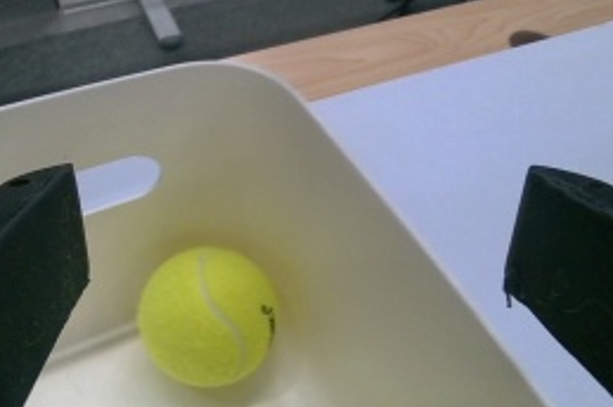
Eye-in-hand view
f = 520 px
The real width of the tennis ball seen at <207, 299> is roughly 6 centimetres.
